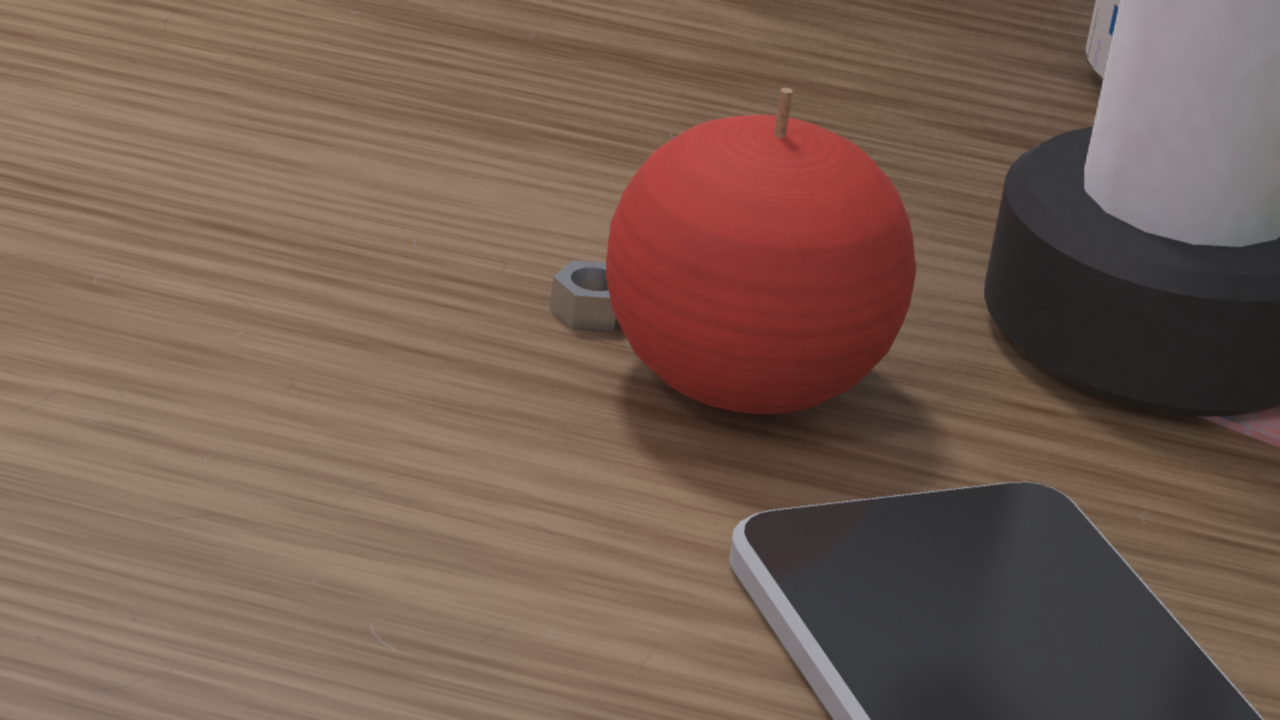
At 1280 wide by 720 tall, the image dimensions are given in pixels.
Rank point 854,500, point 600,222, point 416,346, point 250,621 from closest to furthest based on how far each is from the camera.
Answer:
1. point 250,621
2. point 854,500
3. point 416,346
4. point 600,222

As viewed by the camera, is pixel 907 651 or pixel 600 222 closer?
pixel 907 651

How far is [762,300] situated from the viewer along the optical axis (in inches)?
21.74

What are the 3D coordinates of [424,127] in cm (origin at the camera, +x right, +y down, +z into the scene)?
(-5.3, -5.8, 69.0)

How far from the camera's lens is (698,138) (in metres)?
0.57

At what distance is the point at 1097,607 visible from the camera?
52.5cm

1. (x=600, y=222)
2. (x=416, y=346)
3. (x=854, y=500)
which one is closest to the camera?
(x=854, y=500)

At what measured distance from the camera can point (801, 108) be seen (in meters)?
0.72

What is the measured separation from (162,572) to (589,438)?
9.9 centimetres

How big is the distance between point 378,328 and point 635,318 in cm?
6.5

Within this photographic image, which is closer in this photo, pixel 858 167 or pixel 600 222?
pixel 858 167

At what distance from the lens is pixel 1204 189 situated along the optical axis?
592 mm

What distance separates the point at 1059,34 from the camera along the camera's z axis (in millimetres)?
788

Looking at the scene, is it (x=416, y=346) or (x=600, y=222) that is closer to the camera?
(x=416, y=346)

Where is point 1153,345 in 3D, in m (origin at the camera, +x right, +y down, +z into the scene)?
(0.109, -0.003, 0.593)

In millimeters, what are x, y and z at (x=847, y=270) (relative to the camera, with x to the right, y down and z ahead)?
(41, -18, 556)

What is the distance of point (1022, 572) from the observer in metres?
0.53

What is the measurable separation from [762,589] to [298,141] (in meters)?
0.21

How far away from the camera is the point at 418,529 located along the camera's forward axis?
537 mm

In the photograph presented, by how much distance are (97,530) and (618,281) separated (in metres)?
0.12

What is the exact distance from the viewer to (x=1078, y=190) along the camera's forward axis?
2.017 feet

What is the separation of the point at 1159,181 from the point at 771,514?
0.12 meters

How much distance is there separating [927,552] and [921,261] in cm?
13.7
